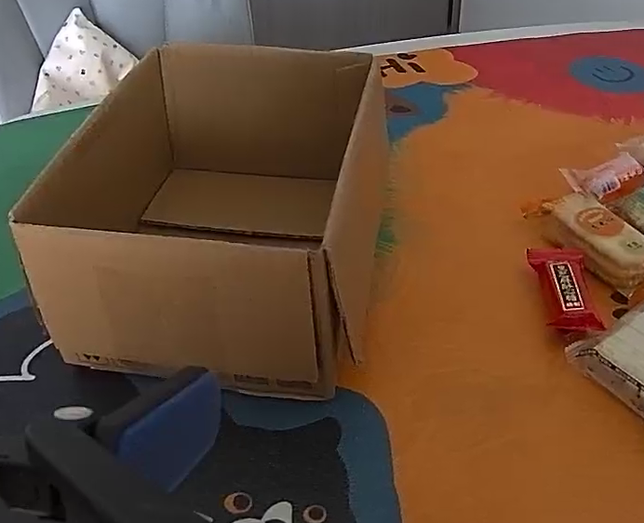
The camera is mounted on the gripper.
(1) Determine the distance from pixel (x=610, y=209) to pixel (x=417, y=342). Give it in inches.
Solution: 6.7 in
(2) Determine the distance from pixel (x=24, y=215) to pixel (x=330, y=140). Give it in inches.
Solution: 8.7 in
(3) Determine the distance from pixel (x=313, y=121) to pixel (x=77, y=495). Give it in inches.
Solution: 15.7 in
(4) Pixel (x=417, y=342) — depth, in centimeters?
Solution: 37.4 cm
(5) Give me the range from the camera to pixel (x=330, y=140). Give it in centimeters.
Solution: 46.4 cm
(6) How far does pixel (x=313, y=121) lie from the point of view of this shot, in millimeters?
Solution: 458 mm
